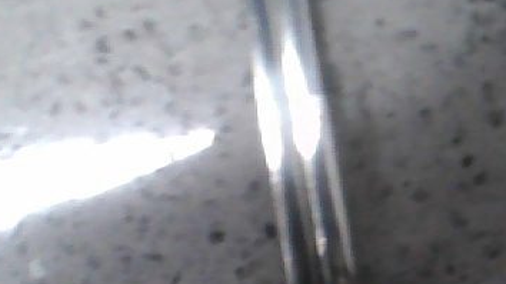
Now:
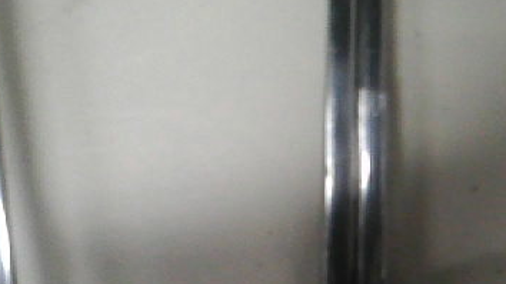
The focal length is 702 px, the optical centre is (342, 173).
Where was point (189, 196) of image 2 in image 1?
out of view
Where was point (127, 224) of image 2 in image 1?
out of view
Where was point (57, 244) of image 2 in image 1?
out of view
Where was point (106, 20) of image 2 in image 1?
out of view
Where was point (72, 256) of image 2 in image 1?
out of view
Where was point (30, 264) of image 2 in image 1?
out of view
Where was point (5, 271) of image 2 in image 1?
out of view
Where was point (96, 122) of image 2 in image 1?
out of view
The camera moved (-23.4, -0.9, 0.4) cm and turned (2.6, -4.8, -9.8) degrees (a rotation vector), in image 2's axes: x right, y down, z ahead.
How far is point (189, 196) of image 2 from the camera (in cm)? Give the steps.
Match in image 1: out of view, so can't triangulate
Estimated depth: about 12.2 cm
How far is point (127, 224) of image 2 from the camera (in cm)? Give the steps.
Match in image 1: out of view, so can't triangulate
Estimated depth: about 12.4 cm
